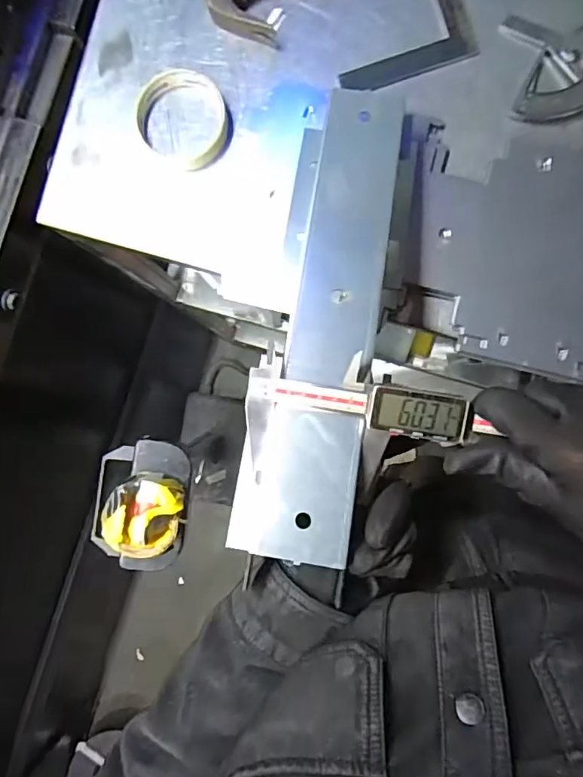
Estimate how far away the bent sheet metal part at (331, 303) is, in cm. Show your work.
Opposite edges: (352, 92), (289, 562)
Physical size ≈ 33.0 cm
Apparent size = sqrt((352 - 289)^2 + (562 - 92)^2) = 474 px
Focal length ≈ 500 px
Distance = focal length * physical size / apparent size = 500 * 33.0 / 474 = 34.8 cm
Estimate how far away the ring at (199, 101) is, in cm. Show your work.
Opposite edges: (184, 69), (184, 171)
Physical size ≈ 9.3 cm
Apparent size = 171 - 69 = 102 px
Distance = focal length * physical size / apparent size = 500 * 9.3 / 102 = 45.6 cm
